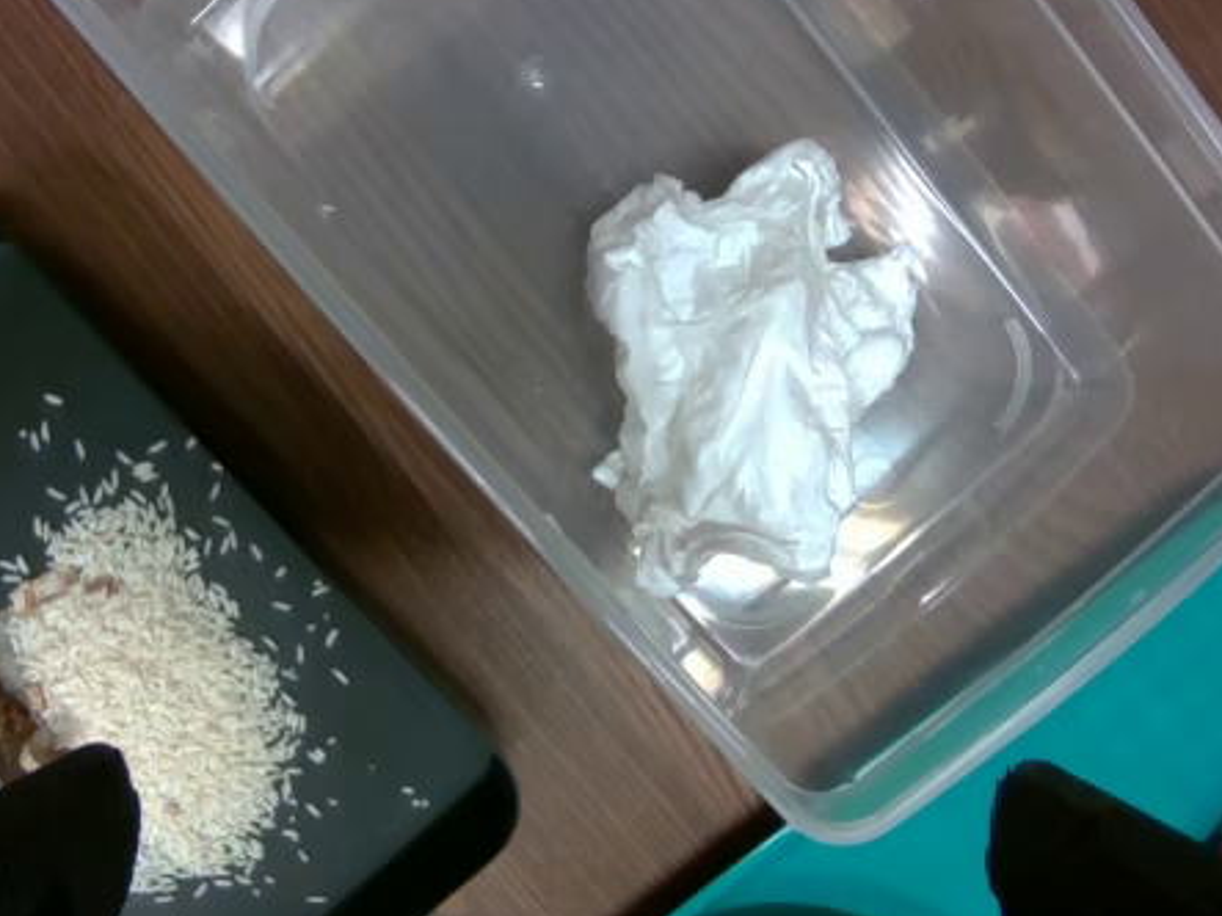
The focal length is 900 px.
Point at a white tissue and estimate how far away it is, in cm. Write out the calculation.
Position in the image: (765, 329)
Edge pixels: (750, 170), (760, 562)
Apparent size = sqrt((760 - 750)^2 + (562 - 170)^2) = 392 px
True size: about 11.5 cm
Depth = focal length * true size / apparent size = 900 * 11.5 / 392 = 26.4 cm
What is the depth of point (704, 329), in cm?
26.5
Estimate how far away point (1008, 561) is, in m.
0.325
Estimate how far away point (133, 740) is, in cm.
30.9
